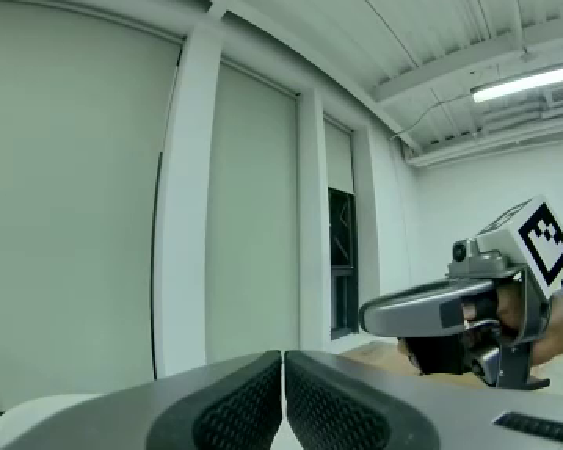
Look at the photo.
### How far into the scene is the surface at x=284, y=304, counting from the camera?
1.47 m

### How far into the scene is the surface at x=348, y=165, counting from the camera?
2.24 m

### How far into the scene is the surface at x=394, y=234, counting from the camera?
2.28 m

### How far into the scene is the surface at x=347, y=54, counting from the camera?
1.67 m

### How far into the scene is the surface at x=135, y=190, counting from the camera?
1.00 m

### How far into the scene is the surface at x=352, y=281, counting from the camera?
2.16 m

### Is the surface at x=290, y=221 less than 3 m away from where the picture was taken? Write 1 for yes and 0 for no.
1

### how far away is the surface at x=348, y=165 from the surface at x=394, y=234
0.84 m

